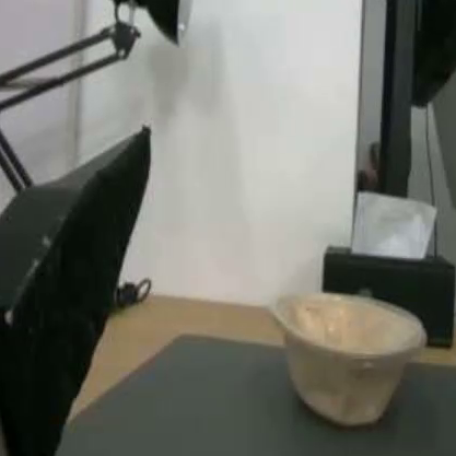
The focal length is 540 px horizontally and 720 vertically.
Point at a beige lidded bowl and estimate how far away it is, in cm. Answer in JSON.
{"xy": [348, 353], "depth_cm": 46.5}
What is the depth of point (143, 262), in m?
0.995
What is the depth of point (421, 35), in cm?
122.4
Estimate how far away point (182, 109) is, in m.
1.005
